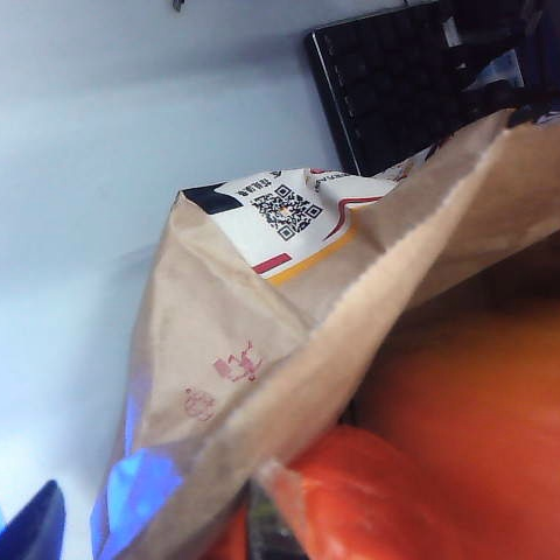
[INFO] the black keyboard at (407, 82) distance along gripper axis (m): 0.372
[INFO] the black keyboard at (407, 82) side relative to gripper (left/right): right
